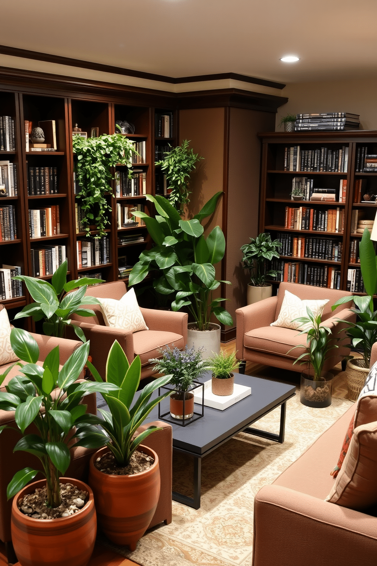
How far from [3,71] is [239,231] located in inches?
105

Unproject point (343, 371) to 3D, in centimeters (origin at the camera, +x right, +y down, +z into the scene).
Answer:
(135, 77, 492)

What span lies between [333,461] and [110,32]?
9.10 ft

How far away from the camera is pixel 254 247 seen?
5445 millimetres

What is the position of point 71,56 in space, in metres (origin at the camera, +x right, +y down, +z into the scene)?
(-0.88, -1.71, 4.26)

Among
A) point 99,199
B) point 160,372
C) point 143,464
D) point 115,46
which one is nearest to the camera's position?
point 143,464

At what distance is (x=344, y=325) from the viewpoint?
4.29m

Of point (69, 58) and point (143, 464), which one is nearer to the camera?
point (143, 464)

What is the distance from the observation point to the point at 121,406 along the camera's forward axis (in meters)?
2.28

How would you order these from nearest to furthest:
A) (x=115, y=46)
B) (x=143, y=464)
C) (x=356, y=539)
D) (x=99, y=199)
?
(x=356, y=539) → (x=143, y=464) → (x=115, y=46) → (x=99, y=199)

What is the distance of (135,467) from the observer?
240 centimetres

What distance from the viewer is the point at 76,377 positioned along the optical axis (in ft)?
7.35

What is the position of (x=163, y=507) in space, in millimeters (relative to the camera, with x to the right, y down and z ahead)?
(-120, 1061, 2668)

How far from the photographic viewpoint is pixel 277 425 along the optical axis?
151 inches

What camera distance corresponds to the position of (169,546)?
2568 millimetres

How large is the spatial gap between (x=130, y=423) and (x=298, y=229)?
369 centimetres

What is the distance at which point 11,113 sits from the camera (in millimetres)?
4055

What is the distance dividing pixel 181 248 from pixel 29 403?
3.16 meters

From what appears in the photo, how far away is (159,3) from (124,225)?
252 cm

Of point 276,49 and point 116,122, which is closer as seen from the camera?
point 276,49

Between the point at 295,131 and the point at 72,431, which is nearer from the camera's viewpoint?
the point at 72,431

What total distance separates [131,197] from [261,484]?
2.96 m

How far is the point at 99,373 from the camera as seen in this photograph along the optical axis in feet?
13.4
